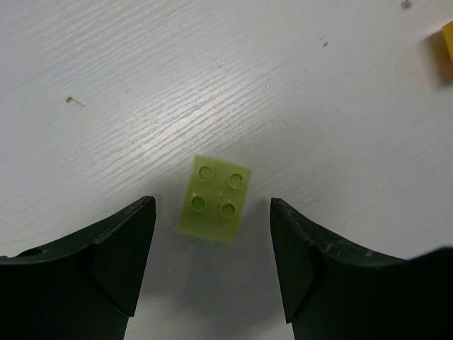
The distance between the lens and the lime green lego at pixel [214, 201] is 6 inches.
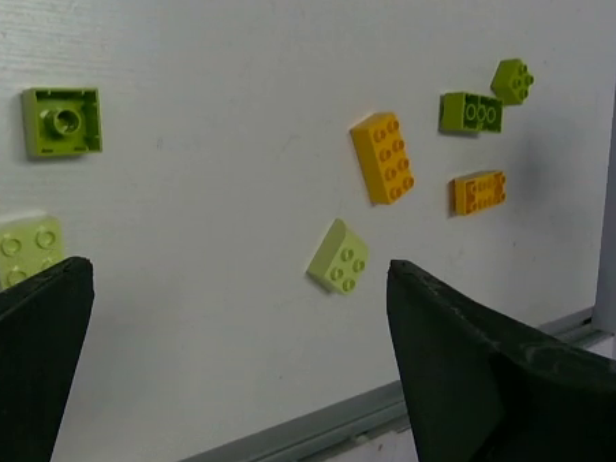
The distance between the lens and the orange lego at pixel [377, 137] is 15 inches.
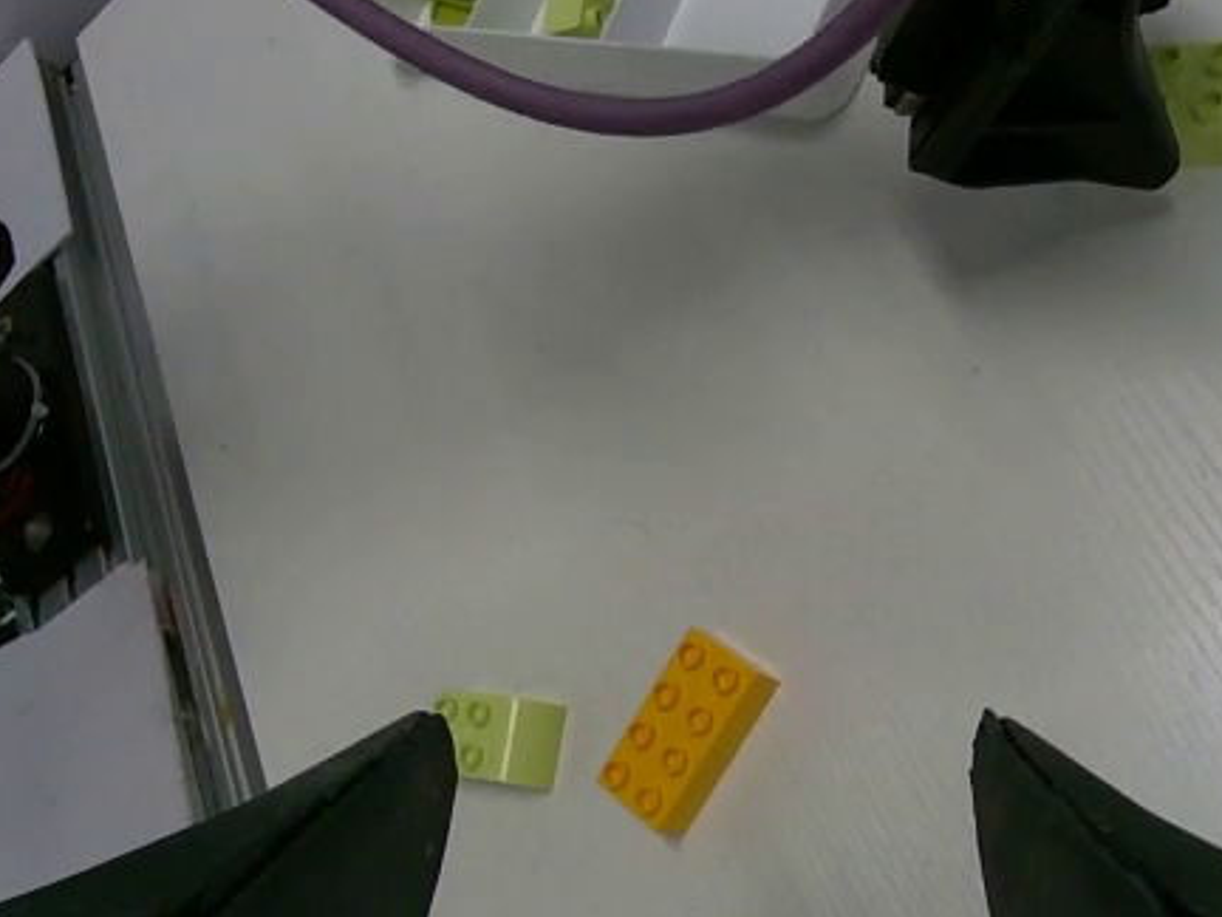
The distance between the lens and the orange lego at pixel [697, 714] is 15 inches.
